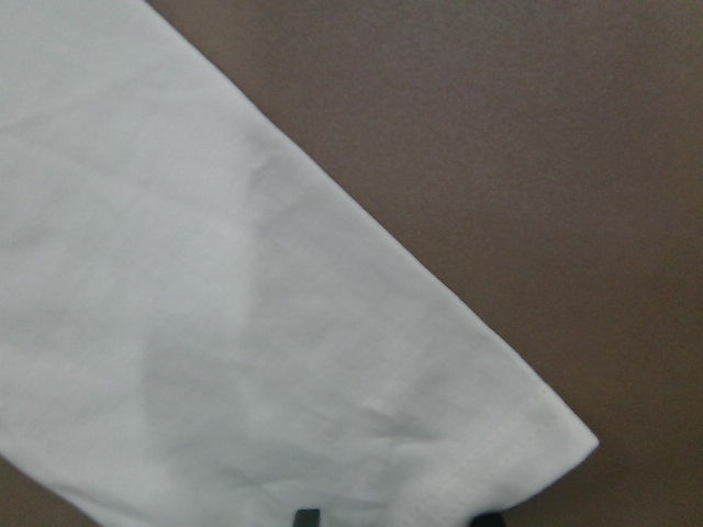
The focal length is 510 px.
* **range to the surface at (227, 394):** 14.9 centimeters.
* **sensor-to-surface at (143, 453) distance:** 15.0 centimeters.
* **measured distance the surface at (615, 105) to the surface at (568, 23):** 2.6 centimeters.
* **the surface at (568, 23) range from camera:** 13.9 centimeters.
